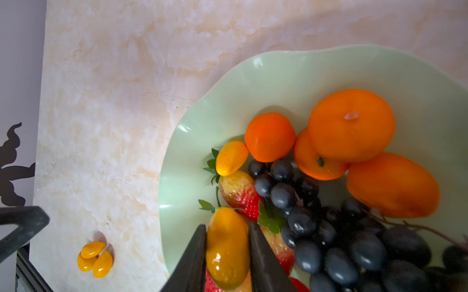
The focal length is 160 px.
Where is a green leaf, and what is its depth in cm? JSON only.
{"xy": [207, 206], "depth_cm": 15.0}
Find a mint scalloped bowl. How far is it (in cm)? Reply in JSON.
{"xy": [281, 82], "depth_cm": 11.7}
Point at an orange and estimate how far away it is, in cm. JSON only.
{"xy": [351, 121], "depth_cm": 9.0}
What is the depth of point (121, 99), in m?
0.26
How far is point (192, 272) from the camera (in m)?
0.06
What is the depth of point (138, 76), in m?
0.25
